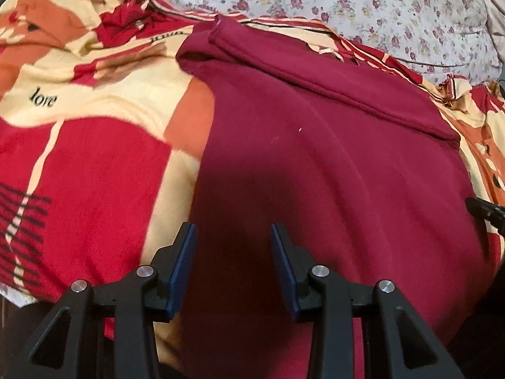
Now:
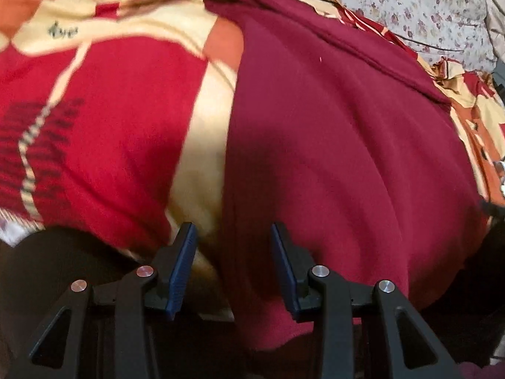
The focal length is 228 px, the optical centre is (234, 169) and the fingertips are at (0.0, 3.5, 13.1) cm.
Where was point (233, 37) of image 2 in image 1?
[202, 108]
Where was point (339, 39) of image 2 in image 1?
[328, 87]
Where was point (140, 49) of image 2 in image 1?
[105, 131]
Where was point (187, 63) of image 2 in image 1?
[149, 152]
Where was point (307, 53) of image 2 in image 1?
[285, 119]
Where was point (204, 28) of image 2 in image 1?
[172, 100]
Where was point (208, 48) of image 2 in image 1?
[173, 127]
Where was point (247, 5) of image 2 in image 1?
[222, 61]
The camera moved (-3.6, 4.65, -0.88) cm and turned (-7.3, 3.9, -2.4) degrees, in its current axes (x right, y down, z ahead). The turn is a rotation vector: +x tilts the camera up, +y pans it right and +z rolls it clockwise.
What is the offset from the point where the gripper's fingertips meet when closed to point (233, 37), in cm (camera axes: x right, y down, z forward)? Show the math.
Match in image 1: (202, 108)
Lens distortion: large, but it mostly cancels out here
Without the rotation = (202, 108) rotated by (7.3, -3.9, 2.4) degrees = (188, 73)
Parallax in x = 188 − 233 = -45 px
Pixels from centre = 188 − 234 = -46 px
Depth = (focal length × move right − pixels from centre × move ahead) / parallax = (228 × (-3.6) − (-46) × (-0.88)) / (-45) = (-820.8 − 40.48) / (-45) = -861.28 / (-45) = 19.1 cm
Right of the camera ≈ -0.1 cm
Down from the camera ≈ -12.6 cm
Offset = (right, down, depth) − fingertips = (-0.1, -12.6, 19.1) − (0.0, 3.5, 13.1) = (-0.1, -16.1, 6.0) cm
Is that point where the fingertips would close? no
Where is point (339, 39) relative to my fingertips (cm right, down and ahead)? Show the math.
Match in image 1: (328, 87)
Lens distortion: too large to triangulate
Depth by eye ≈ 22.4 cm
Right of the camera ≈ 12.8 cm
Down from the camera ≈ -16.0 cm
Offset = (right, down, depth) − fingertips = (12.8, -16.0, 22.4) − (0.0, 3.5, 13.1) = (12.8, -19.5, 9.3) cm
Is that point where the fingertips would close? no
